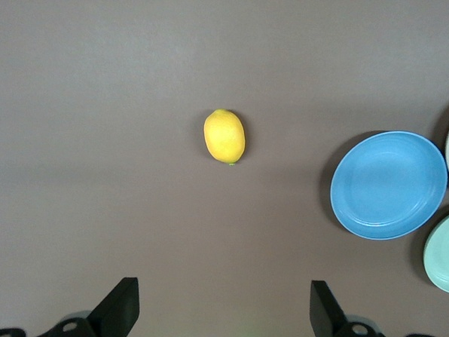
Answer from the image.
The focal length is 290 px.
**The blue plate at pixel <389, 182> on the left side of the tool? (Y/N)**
N.

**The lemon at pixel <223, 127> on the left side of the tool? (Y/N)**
Y.

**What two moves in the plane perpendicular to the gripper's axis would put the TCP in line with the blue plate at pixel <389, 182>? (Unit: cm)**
Right 26.9 cm / up 3.4 cm.

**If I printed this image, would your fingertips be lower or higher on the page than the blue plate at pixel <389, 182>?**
Lower.

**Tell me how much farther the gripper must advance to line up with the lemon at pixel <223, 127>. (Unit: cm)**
About 28.6 cm.

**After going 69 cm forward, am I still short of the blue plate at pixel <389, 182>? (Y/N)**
N.

